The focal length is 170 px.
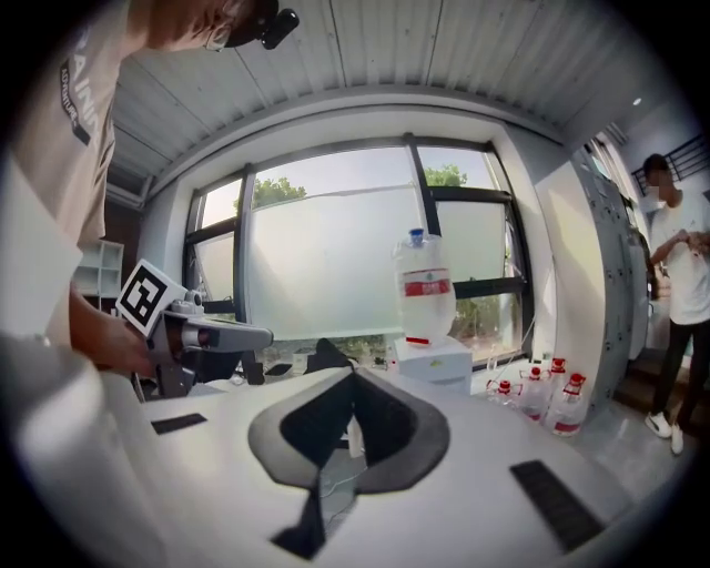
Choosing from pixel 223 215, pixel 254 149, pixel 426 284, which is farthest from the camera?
pixel 223 215

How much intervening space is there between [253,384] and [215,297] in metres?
1.017

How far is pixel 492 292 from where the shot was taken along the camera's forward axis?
1150 mm

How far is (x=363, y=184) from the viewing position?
1.355m

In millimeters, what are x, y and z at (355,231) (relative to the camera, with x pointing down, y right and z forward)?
(-440, -13, 1337)

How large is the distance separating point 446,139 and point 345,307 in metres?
1.970

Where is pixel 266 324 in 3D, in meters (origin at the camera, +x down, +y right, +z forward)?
(0.359, -0.814, 1.383)

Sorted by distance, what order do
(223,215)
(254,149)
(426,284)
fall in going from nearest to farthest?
(426,284)
(254,149)
(223,215)

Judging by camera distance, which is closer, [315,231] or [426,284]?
[426,284]

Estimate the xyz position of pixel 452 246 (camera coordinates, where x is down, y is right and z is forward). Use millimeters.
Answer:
(-319, 797, 1279)

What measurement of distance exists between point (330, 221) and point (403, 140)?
1110mm

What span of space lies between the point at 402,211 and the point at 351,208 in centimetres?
43.1

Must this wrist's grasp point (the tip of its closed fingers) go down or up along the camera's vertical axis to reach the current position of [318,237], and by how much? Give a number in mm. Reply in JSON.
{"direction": "up", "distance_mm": 448}

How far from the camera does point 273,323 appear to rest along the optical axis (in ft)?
4.518

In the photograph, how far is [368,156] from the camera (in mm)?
1374

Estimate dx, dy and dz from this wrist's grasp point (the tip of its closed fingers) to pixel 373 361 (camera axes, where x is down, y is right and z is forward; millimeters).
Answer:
(567, 138, 1179)

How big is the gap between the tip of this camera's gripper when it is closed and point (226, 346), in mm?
153

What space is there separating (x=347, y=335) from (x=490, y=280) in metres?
1.261

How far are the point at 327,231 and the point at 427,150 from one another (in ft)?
4.361

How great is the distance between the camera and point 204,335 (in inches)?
5.62

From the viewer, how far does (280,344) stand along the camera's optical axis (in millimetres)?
1384

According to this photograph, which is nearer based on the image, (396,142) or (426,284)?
(426,284)

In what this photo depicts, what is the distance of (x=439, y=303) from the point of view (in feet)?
1.997

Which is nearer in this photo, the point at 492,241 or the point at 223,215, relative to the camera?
the point at 492,241

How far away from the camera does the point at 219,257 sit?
149.1cm

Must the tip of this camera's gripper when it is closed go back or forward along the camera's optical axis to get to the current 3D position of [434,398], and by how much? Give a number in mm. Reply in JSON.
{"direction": "back", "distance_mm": 39}

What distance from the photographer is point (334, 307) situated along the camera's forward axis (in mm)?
1334
